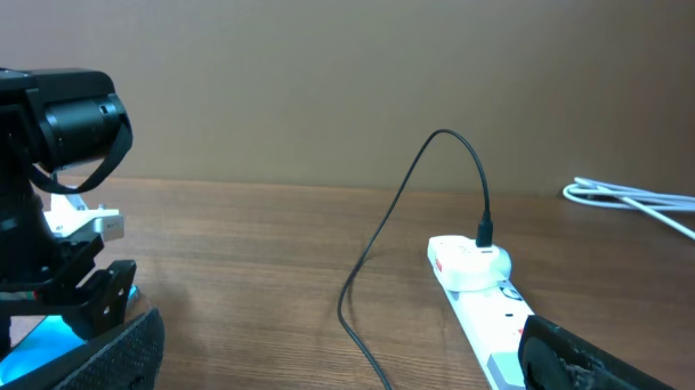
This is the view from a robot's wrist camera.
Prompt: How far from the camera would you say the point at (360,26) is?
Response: 54.2 centimetres

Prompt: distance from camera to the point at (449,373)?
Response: 30.4 centimetres

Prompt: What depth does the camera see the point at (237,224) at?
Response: 52.3 centimetres

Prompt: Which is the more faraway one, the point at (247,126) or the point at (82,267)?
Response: the point at (247,126)

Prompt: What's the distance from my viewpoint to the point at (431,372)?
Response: 30.4 centimetres

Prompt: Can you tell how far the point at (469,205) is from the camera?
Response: 59.1 centimetres

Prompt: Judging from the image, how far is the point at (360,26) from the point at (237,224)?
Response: 33.7 centimetres

